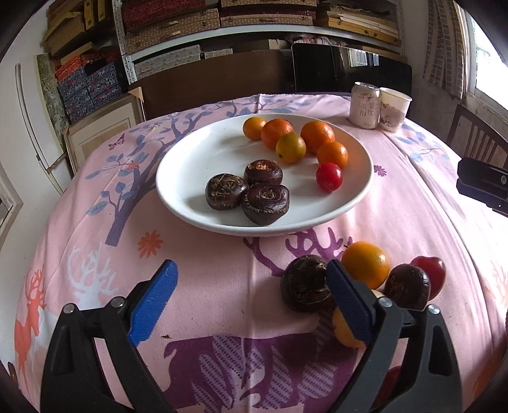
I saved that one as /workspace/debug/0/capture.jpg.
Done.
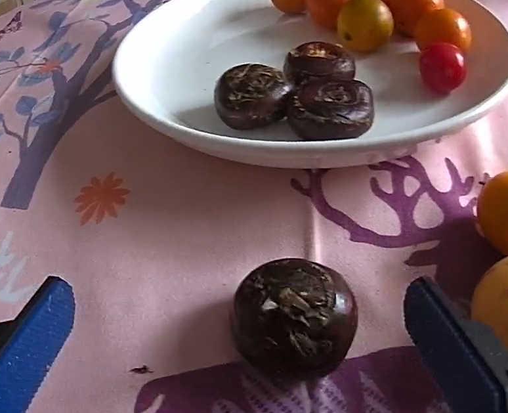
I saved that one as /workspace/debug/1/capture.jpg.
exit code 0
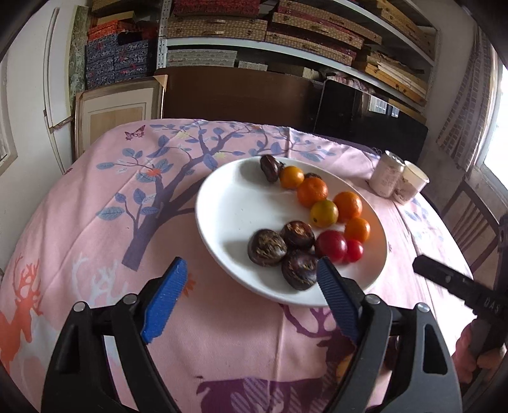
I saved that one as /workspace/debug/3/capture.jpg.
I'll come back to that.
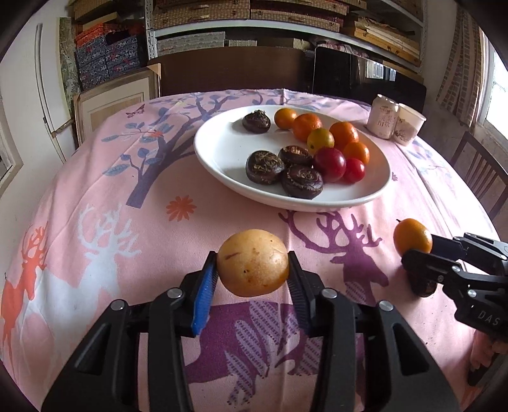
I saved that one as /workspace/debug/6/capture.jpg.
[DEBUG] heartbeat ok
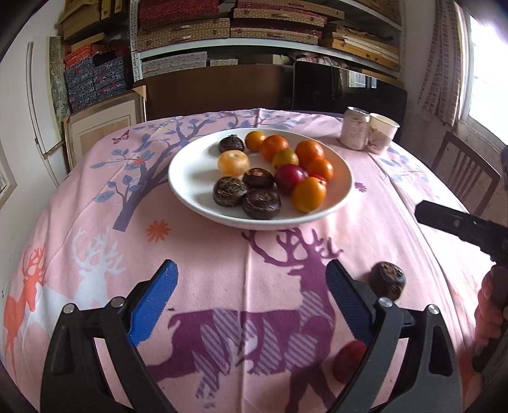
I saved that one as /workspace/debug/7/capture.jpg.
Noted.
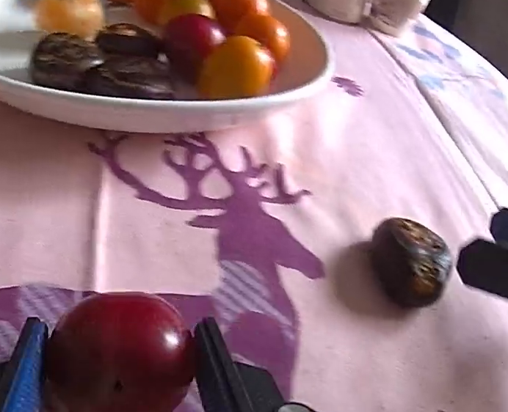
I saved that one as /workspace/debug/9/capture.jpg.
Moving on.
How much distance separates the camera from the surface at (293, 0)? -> about 46.0 cm
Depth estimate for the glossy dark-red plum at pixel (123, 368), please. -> about 9.2 cm
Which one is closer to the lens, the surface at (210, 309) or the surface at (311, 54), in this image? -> the surface at (210, 309)
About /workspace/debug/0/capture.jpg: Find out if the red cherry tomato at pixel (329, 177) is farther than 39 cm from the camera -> no
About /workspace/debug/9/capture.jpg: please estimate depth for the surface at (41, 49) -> about 20.7 cm
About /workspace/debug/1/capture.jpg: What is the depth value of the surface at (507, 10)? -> about 29.0 cm
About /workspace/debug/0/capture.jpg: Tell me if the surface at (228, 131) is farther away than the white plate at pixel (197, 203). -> yes
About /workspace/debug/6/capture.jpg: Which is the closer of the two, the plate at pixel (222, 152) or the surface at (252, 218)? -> the surface at (252, 218)
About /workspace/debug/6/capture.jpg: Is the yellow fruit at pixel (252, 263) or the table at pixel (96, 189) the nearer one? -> the yellow fruit
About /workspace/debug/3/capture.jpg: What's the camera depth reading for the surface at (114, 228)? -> about 20.4 cm
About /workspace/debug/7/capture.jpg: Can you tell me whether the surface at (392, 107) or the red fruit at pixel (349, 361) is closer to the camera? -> the red fruit at pixel (349, 361)
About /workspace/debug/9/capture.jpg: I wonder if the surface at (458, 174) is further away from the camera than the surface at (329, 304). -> yes
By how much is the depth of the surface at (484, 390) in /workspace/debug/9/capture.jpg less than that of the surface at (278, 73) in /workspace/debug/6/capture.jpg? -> 72.5 cm
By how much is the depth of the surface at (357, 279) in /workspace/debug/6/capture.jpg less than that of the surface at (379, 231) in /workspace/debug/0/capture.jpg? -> 2.1 cm
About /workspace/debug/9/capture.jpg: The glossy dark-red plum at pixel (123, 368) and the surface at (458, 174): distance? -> about 26.9 cm
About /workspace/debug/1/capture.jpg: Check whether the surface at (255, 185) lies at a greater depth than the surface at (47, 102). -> no
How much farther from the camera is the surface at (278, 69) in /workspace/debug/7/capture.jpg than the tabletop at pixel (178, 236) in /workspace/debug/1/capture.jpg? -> 73.7 cm
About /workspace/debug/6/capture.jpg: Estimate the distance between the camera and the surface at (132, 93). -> about 81.2 cm
